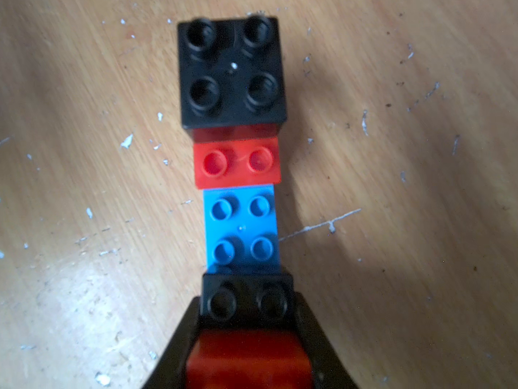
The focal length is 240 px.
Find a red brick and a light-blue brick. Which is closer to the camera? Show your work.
Red brick: pixel (248, 361), depth ~ 6.0 cm
Light-blue brick: pixel (240, 228), depth ~ 8.9 cm
Compare the depths: 6.0 < 8.9
Answer: red brick
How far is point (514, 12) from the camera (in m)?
0.144
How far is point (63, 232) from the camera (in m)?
0.123
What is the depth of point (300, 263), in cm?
12.4
